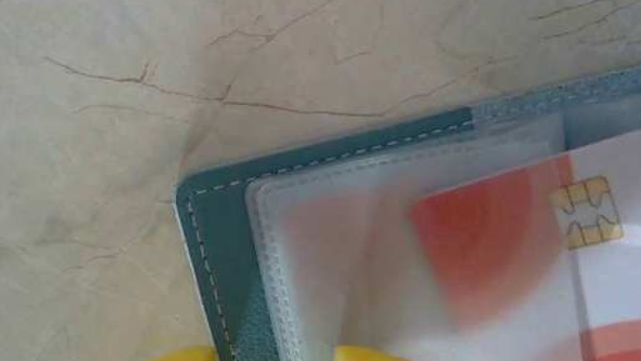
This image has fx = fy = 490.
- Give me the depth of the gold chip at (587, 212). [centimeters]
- 9.0 cm.
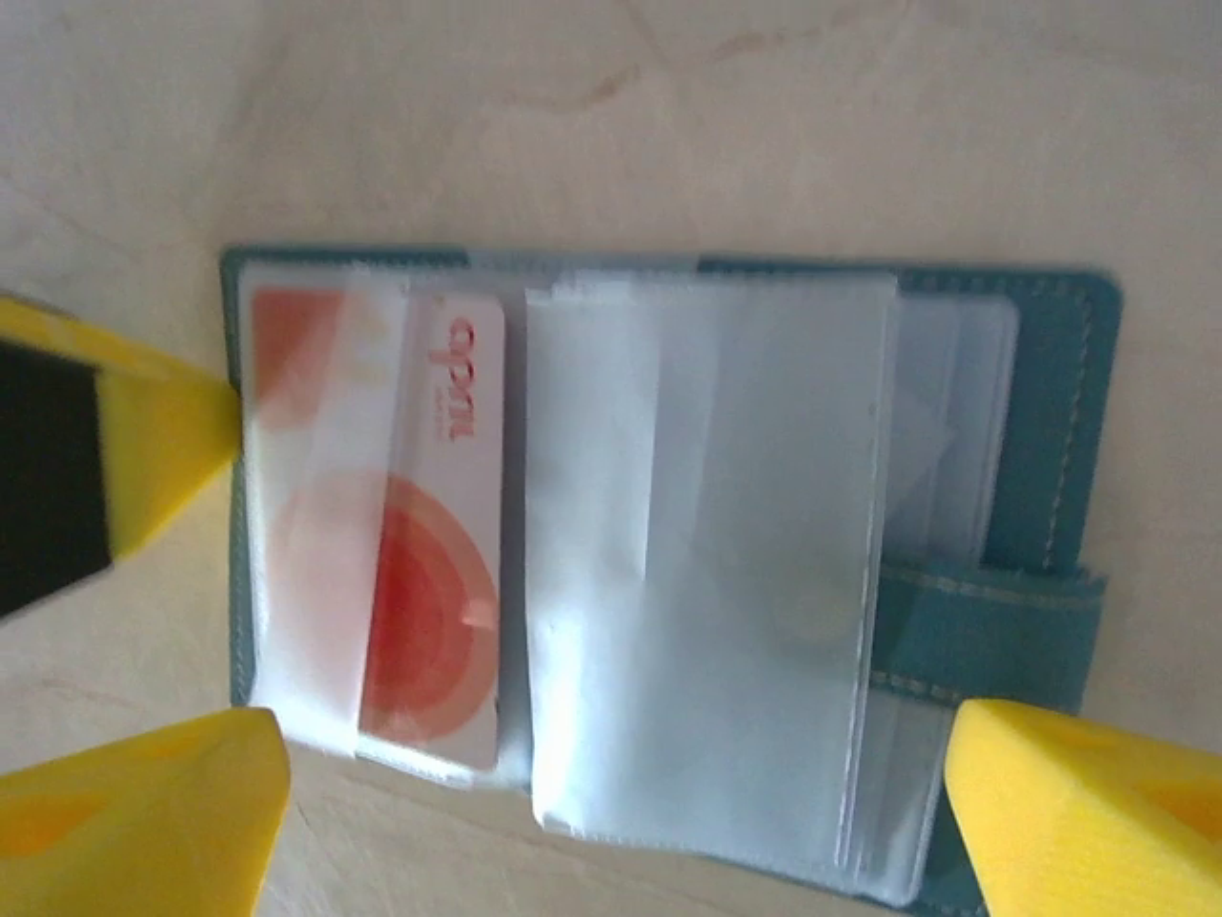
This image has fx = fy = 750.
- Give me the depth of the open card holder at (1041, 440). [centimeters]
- 10.8 cm.
